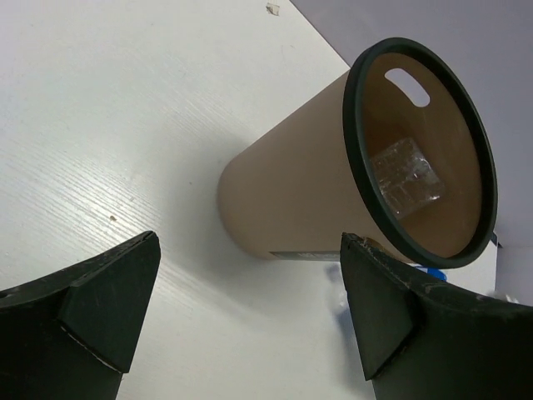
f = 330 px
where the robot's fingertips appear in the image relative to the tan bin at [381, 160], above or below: Below.
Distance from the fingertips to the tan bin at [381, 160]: 23.2 cm.
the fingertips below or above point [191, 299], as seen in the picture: Above.
